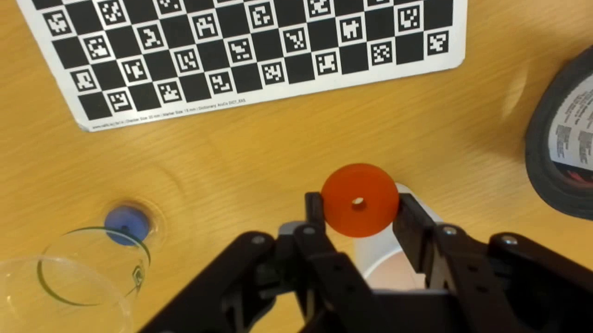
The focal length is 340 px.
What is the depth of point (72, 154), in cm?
28.7
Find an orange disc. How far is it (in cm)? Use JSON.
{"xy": [359, 183], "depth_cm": 15.5}
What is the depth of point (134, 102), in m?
0.26
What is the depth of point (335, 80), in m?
0.25
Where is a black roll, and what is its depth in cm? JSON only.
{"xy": [537, 152], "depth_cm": 25.4}
